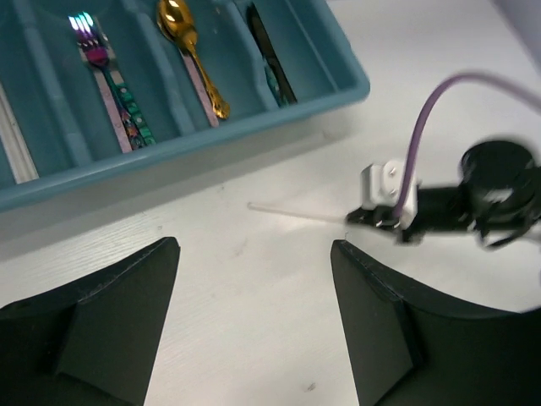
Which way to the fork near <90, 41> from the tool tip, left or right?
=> left
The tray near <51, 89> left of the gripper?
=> yes
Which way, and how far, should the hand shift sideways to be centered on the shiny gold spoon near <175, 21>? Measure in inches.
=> left: 5.0in
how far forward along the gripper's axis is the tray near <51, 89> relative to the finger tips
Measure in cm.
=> approximately 23.1cm
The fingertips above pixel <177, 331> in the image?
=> yes
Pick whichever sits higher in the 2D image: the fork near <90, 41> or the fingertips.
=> the fork near <90, 41>
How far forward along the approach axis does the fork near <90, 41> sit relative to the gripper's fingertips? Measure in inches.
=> approximately 14.1in
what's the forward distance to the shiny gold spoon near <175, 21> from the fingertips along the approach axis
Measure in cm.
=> approximately 42.0cm
